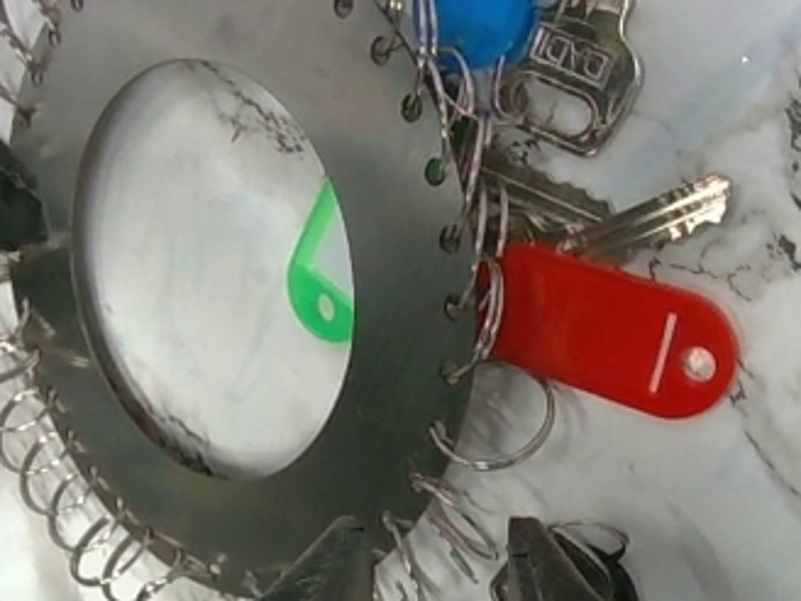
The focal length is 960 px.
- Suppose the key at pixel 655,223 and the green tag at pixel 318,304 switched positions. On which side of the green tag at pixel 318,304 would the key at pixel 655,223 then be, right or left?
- left
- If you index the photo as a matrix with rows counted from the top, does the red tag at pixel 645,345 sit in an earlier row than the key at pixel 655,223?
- no
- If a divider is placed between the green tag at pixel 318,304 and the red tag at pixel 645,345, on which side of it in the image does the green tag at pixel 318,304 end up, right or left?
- left
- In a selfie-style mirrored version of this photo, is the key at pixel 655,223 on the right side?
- no
